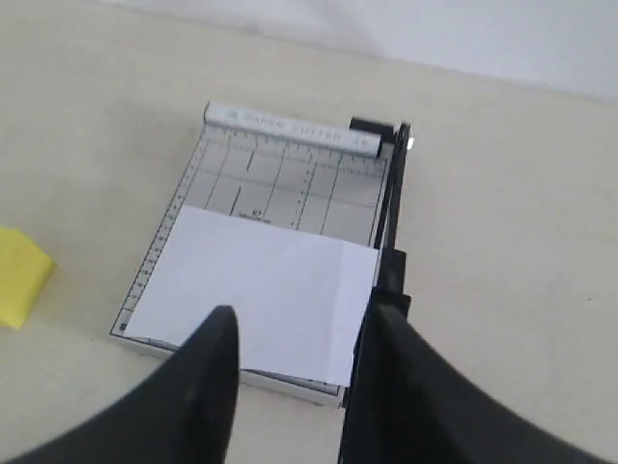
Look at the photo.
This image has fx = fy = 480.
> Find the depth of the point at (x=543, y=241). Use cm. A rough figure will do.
About 44 cm
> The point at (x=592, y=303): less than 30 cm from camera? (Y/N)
N
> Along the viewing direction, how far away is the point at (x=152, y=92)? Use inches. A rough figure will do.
About 21 in
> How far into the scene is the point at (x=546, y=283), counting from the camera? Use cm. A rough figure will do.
About 42 cm
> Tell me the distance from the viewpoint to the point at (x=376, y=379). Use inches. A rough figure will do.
About 4 in
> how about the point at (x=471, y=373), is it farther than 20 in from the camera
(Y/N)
N
